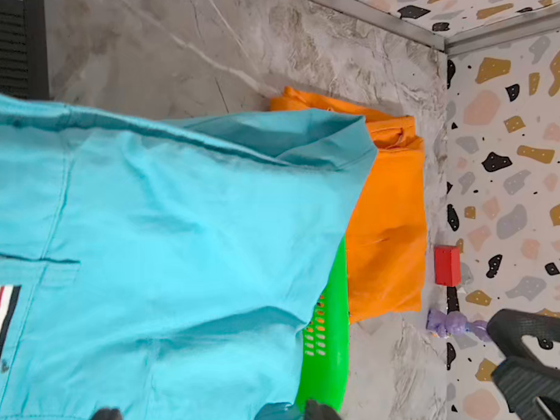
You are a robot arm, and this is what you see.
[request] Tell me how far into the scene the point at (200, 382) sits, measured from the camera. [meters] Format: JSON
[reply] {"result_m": 0.289}
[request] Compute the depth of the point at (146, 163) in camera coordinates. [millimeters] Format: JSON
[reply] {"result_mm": 196}
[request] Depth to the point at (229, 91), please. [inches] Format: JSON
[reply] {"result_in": 16.1}
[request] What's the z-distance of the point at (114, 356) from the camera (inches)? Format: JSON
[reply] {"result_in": 9.6}
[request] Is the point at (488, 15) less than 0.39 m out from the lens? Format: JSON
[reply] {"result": false}
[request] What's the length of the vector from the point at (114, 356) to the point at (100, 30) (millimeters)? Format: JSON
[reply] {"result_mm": 234}
